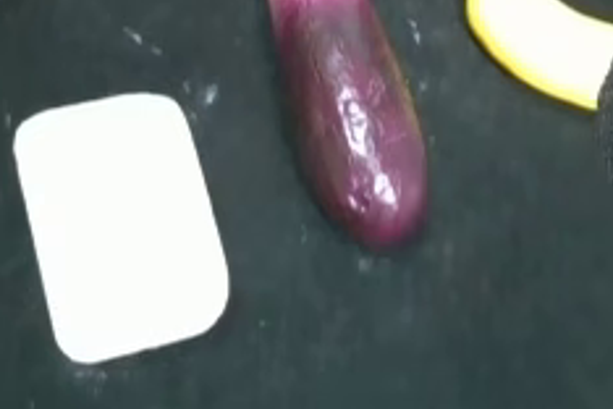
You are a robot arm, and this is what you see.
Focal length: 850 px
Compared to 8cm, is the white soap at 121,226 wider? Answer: No
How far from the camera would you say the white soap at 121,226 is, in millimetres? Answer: 281
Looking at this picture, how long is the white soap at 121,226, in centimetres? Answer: 8.6
